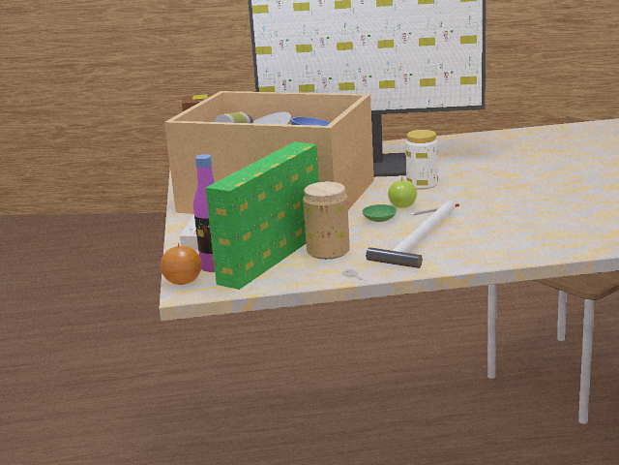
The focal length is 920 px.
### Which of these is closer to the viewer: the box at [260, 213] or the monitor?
box

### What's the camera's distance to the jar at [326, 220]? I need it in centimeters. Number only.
182

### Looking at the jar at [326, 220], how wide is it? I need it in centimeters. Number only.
9

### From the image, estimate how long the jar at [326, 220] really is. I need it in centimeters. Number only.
16

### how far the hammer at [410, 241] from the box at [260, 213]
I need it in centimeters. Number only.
31

